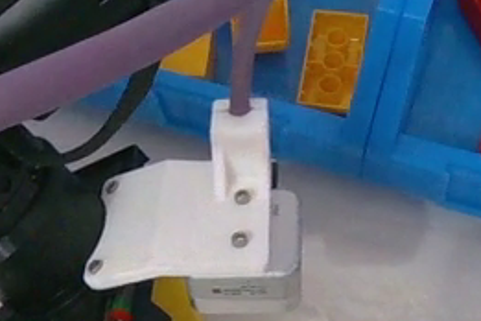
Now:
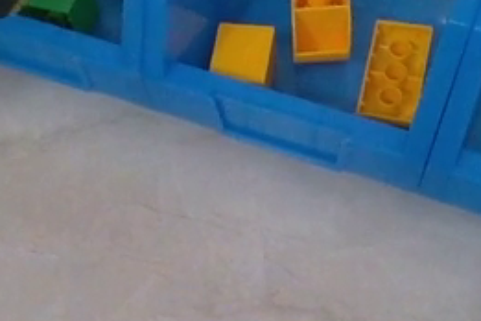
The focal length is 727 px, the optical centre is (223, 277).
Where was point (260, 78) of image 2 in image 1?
[201, 71]
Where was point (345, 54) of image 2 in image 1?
[283, 44]
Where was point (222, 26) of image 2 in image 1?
hidden
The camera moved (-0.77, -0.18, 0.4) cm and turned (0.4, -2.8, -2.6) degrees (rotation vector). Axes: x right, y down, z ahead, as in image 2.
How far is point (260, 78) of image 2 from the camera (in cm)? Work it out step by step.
Same point in image 1: (201, 71)
Lens distortion: small
Without the rotation = (201, 71) rotated by (-0.4, 2.8, 2.6) degrees = (246, 76)
Shift in x = 246 - 260 = -14 px
Pixels from centre = 246 - 223 = 23 px
Depth = (focal length * move right - pixels from centre * move ahead) / shift = (727 * (-0.77) - 23 * 0.4) / (-14) = (-559.79 - 9.2) / (-14) = -568.99 / (-14) = 40.6 cm
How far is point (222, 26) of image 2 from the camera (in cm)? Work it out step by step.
Same point in image 1: hidden, so can't triangulate
Depth by eye: about 40.9 cm
